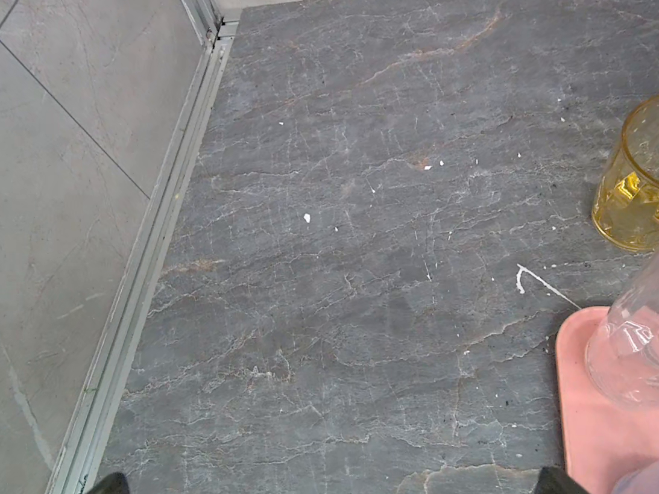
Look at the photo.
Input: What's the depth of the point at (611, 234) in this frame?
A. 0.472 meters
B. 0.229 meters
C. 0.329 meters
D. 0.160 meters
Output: C
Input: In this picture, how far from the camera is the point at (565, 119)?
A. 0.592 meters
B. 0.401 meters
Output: B
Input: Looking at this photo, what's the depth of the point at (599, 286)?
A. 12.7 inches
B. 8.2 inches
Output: A
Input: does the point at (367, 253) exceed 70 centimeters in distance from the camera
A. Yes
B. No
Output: B
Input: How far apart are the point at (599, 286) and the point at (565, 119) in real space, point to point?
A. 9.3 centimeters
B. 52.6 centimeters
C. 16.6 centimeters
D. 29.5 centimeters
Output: C
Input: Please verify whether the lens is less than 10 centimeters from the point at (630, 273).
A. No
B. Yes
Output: A
